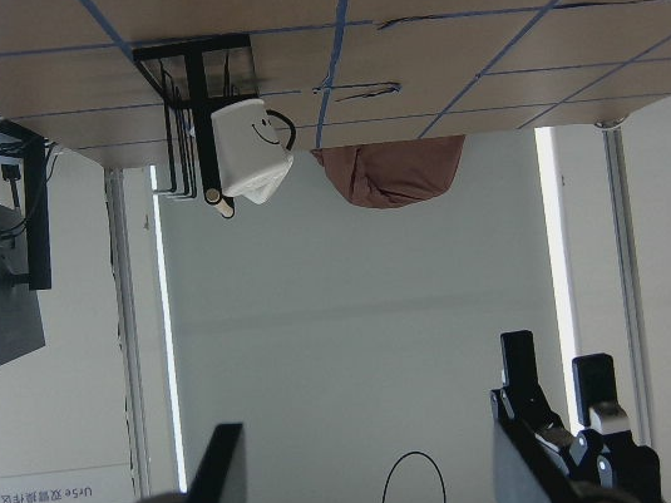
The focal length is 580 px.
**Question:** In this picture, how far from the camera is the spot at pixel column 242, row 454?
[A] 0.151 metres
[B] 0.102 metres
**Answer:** A

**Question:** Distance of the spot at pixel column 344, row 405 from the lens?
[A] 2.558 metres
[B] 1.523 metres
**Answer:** A

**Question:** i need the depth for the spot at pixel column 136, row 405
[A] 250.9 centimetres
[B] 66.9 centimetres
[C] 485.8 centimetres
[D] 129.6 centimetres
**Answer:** D

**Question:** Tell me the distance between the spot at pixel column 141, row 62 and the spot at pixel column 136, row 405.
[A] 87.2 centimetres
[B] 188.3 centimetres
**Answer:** A

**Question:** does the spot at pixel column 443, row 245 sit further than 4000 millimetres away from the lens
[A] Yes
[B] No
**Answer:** B

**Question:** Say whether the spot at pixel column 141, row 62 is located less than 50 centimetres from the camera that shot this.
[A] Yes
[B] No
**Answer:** B

